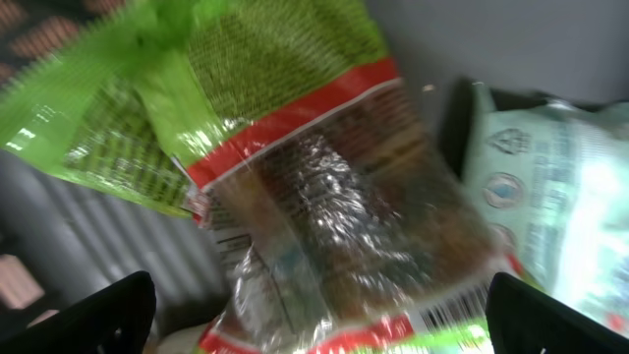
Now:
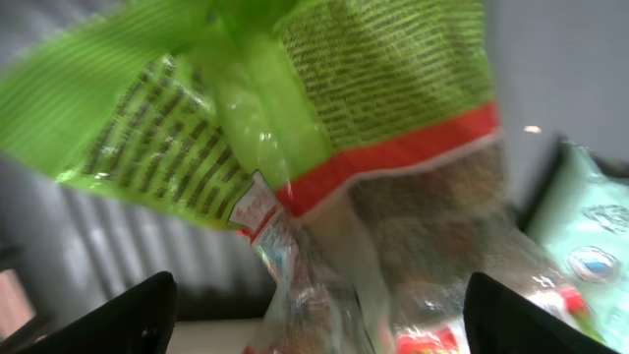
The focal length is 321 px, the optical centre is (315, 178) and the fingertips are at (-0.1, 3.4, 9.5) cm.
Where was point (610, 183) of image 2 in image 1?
[505, 109]
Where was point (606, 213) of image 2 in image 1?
[505, 138]
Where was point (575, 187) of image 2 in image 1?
[479, 122]
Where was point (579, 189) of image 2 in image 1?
[481, 122]
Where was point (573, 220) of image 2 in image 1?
[481, 152]
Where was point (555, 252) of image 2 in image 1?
[474, 187]
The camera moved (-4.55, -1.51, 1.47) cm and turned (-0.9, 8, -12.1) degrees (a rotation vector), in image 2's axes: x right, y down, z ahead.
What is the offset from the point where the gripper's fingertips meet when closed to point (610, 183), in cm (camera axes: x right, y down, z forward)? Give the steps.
Match in image 1: (505, 109)
Lens distortion: small
Corrected for the turn = (505, 109) rotated by (0.9, -8, 12.1) degrees = (459, 143)
Shift in x = 459 - 610 = -151 px
Pixels from centre = 459 - 315 = 144 px
Depth = (focal length · move right - pixels from centre · move ahead) / shift = (321 · (-4.55) - 144 · 1.47) / (-151) = (-1460.55 - 211.68) / (-151) = -1672.23 / (-151) = 11.1 cm
Right of the camera ≈ 10.4 cm
Down from the camera ≈ 0.2 cm
Offset = (right, down, depth) - fingertips = (10.4, 0.2, 11.1) - (-0.1, 3.4, 9.5) = (10.5, -3.2, 1.6) cm
Between the fingers? no
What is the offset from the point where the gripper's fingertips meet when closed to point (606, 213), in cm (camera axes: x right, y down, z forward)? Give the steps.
Match in image 1: (505, 138)
Lens distortion: small
Corrected for the turn = (505, 138) rotated by (0.9, -8, 12.1) degrees = (453, 169)
Shift in x = 453 - 606 = -153 px
Pixels from centre = 453 - 315 = 138 px
Depth = (focal length · move right - pixels from centre · move ahead) / shift = (321 · (-4.55) - 138 · 1.47) / (-153) = (-1460.55 - 202.86) / (-153) = -1663.41 / (-153) = 10.9 cm
Right of the camera = (x - centre x) · depth / focal length = (606 - 315) · 10.9 / 321 = 9.9 cm
Down from the camera = (y - centre y) · depth / focal length = (213 - 178) · 10.9 / 321 = 1.2 cm
Offset = (right, down, depth) - fingertips = (9.9, 1.2, 10.9) - (-0.1, 3.4, 9.5) = (10.0, -2.2, 1.4) cm
Between the fingers? no
